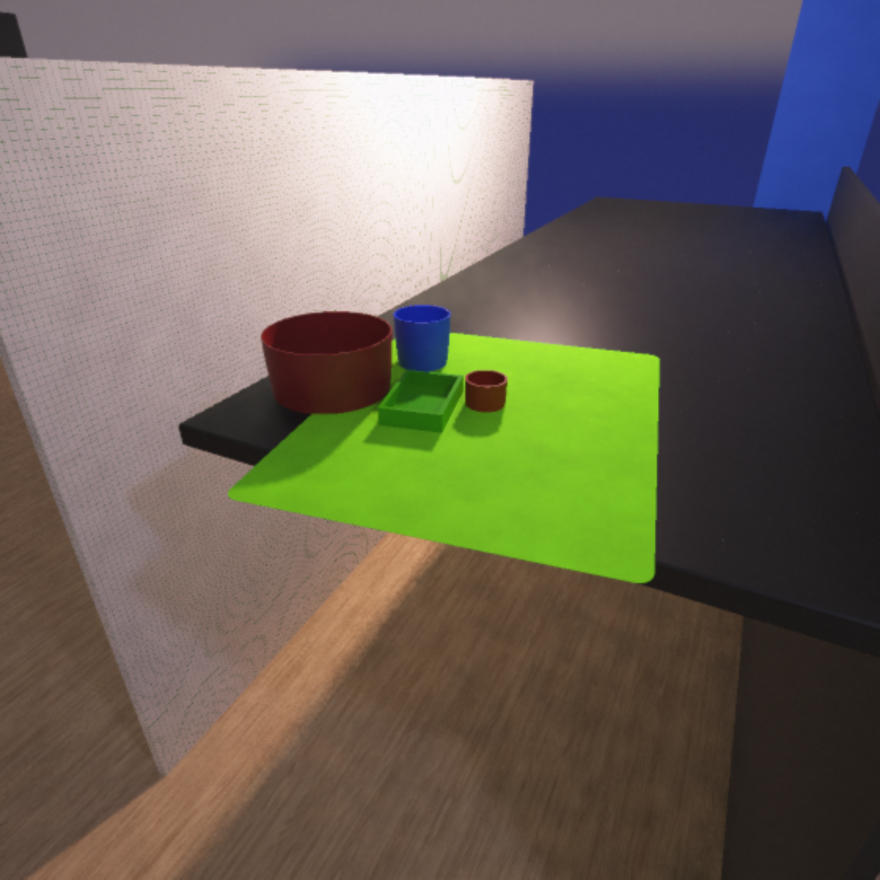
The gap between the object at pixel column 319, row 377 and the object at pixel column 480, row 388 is 9.6 cm.
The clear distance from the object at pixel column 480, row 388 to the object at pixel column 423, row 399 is 0.8 cm.
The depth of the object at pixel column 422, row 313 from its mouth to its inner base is 6.2 cm.
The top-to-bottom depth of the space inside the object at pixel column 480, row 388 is 2.6 cm.
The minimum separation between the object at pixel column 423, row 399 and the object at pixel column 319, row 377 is 1.4 cm.
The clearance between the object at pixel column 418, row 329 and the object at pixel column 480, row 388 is 9.1 cm.
